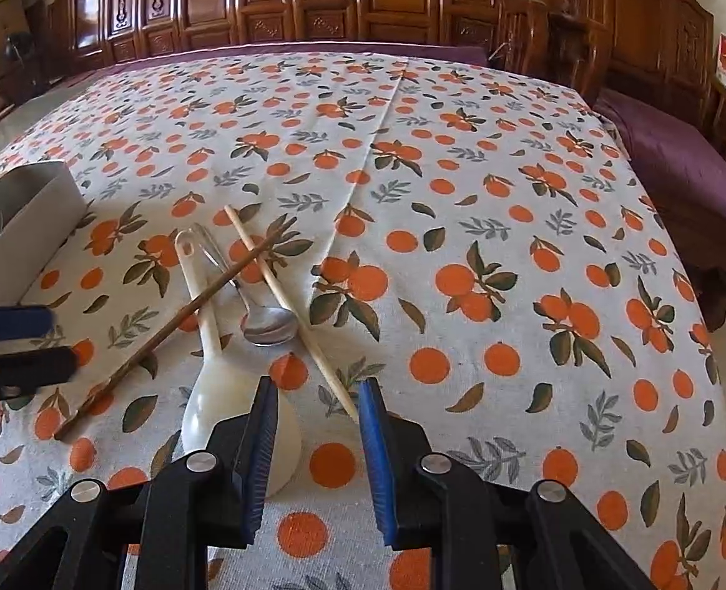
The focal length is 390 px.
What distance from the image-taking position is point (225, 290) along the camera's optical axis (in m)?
0.23

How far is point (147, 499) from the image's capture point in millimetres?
64

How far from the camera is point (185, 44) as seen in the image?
115.3 cm

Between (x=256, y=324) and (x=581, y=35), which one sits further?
(x=581, y=35)

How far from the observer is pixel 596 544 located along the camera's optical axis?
0.05 meters

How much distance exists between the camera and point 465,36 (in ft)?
3.24

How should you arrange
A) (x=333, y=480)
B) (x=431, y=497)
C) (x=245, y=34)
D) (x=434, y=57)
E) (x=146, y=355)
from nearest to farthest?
(x=431, y=497) < (x=333, y=480) < (x=146, y=355) < (x=434, y=57) < (x=245, y=34)

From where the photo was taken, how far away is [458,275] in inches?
9.33

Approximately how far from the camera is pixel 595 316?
0.22m

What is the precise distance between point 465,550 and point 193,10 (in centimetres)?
164.9

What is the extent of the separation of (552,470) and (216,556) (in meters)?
0.16

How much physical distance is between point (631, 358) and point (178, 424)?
0.26 metres

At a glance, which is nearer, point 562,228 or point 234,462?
point 234,462

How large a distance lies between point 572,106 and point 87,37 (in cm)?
197.9

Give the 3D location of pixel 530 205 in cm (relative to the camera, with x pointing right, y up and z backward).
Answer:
(13.9, 7.2, -28.9)

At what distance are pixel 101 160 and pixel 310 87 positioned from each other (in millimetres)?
283

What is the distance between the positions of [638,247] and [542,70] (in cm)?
51.2

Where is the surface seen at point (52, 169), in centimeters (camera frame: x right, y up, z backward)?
(-28.9, 12.2, -26.1)

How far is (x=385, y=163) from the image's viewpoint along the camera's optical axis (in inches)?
12.58

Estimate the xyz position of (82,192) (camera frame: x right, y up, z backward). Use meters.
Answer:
(-0.287, 0.108, -0.310)

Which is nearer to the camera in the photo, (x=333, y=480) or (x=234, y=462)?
(x=234, y=462)

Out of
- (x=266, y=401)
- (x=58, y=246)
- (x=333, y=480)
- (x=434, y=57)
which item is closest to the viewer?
(x=266, y=401)

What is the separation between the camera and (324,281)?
23.1 centimetres
